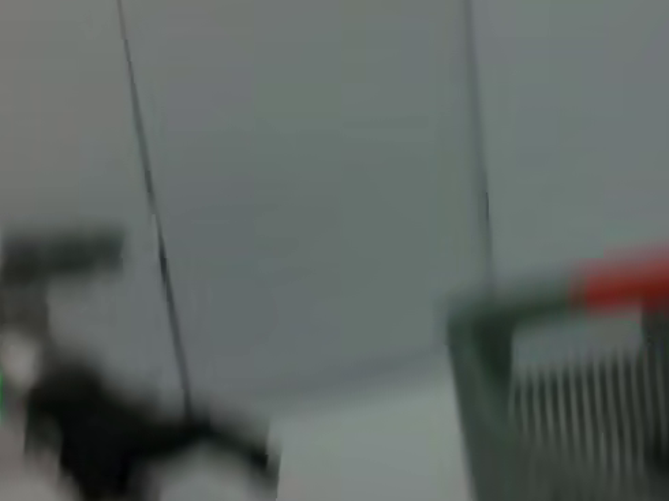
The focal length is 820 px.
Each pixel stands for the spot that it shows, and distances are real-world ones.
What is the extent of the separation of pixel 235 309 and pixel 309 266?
9.4 cm

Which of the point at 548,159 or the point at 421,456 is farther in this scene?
the point at 548,159

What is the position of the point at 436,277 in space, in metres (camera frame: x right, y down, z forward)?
(0.120, 0.032, 0.971)

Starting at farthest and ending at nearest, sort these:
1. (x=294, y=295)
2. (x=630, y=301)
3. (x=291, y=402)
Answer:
(x=294, y=295)
(x=291, y=402)
(x=630, y=301)

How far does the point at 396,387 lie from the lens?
0.779 meters

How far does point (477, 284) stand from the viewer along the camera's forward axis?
987mm

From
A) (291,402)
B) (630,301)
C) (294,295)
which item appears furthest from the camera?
(294,295)

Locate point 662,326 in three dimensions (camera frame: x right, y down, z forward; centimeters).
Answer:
(24.5, 5.7, 61.8)

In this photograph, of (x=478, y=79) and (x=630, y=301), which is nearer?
(x=630, y=301)

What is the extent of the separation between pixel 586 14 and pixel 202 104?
389 mm

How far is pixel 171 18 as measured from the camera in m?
0.840

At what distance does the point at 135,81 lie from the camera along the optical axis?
842 millimetres

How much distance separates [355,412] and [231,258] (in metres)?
0.252

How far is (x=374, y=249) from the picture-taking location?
0.944 meters

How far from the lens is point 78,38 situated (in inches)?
32.17

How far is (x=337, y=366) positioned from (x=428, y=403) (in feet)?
0.468

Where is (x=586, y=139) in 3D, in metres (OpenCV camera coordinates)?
(0.244, -0.107, 0.800)

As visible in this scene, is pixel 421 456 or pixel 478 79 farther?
pixel 478 79

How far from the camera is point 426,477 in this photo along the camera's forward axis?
0.614m

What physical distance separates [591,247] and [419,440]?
0.295 meters

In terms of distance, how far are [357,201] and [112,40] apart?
306mm

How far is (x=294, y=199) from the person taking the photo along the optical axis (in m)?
0.908

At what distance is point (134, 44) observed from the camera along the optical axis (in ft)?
2.740
